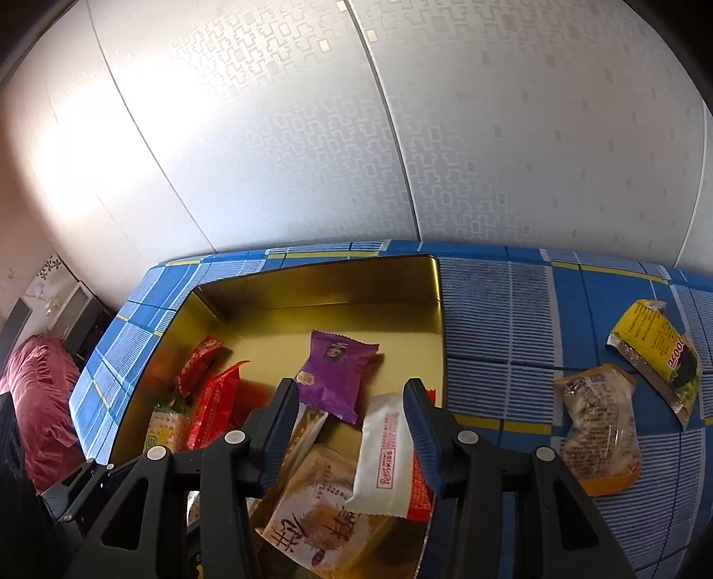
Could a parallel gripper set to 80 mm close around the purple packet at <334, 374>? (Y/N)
Y
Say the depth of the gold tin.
276 mm
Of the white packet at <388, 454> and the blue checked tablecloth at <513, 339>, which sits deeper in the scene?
the blue checked tablecloth
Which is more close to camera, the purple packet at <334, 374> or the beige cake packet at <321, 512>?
the beige cake packet
